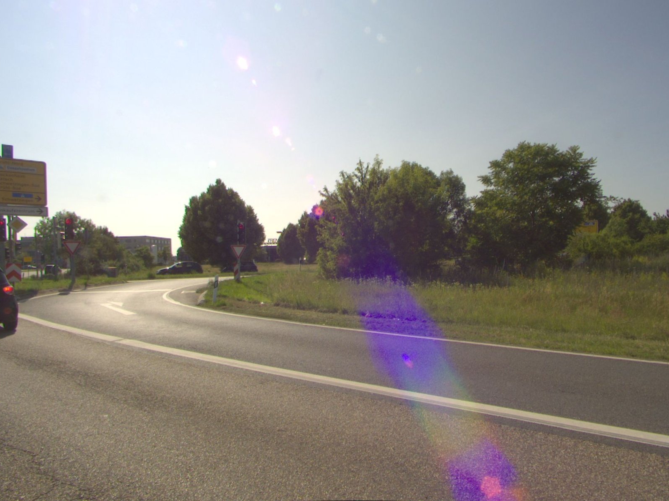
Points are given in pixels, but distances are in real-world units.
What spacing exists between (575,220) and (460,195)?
8375mm

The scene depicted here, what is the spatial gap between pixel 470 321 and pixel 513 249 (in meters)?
19.5

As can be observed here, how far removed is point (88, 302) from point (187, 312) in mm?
5289

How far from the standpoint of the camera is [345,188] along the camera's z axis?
23.3 m

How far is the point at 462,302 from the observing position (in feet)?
41.0

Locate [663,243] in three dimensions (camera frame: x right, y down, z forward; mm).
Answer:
(36389, -809, 43575)

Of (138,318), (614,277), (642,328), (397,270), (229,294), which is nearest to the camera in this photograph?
(642,328)

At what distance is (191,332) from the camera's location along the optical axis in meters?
8.86

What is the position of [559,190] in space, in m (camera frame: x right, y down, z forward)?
(15.26, -3.93, 27.19)

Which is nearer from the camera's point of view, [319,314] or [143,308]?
[319,314]

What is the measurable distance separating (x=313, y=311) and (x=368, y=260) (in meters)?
11.0

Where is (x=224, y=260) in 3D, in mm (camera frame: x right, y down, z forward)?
(-13013, 1122, 49545)

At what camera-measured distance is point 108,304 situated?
14.4 m

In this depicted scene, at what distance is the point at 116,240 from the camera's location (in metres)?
79.8

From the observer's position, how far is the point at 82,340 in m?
8.03

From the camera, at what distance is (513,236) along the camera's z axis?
27.7 m

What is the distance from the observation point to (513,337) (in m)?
8.19

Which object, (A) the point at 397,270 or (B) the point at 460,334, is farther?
(A) the point at 397,270

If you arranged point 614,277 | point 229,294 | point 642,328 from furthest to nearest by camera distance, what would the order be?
point 614,277, point 229,294, point 642,328

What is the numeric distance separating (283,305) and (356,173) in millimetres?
13093

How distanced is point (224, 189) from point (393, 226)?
1259 inches

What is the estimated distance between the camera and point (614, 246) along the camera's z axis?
34.8 meters

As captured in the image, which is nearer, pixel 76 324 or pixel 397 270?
pixel 76 324
